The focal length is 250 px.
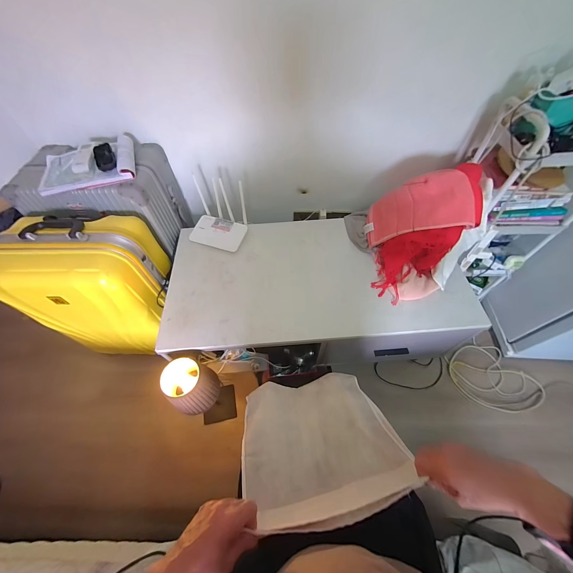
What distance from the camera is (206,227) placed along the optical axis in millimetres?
962

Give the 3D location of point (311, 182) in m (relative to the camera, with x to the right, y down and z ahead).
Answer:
(0.108, -0.447, 1.088)

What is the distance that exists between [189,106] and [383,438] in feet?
3.713

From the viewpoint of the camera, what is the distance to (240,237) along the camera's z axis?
95.0 centimetres

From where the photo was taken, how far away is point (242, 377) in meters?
1.117

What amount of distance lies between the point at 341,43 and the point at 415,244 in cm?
69.2

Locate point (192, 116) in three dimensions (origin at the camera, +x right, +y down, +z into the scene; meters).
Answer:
(-0.329, -0.596, 0.892)

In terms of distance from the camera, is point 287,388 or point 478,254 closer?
point 287,388

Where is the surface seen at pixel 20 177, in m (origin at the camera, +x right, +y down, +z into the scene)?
(-0.828, -0.340, 0.791)

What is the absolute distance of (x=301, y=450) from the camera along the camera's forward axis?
0.562 meters

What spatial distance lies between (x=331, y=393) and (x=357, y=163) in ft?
2.892

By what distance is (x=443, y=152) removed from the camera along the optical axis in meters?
0.916

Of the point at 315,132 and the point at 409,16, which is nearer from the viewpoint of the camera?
the point at 409,16

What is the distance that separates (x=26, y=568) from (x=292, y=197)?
1.227 meters

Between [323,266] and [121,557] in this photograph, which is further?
[323,266]

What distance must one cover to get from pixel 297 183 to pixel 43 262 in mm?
882

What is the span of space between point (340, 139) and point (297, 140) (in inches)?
6.60

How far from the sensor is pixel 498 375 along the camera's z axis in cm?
116.0

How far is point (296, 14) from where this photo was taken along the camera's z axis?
0.794 m

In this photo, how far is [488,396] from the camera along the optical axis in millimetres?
1088

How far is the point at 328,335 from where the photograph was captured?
0.729 meters

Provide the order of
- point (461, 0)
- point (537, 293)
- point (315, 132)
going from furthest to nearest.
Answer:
1. point (537, 293)
2. point (315, 132)
3. point (461, 0)

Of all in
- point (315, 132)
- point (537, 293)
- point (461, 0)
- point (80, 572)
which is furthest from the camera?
point (537, 293)
